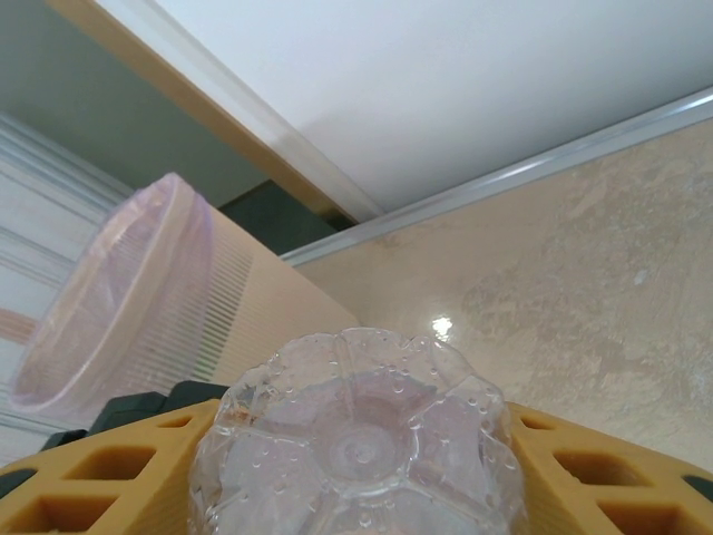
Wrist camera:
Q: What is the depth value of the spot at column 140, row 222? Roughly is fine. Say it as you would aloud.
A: Fifty-four centimetres.
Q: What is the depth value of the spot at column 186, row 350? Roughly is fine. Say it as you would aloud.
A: Thirty-eight centimetres.
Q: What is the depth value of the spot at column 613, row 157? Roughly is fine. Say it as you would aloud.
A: Forty-seven centimetres.
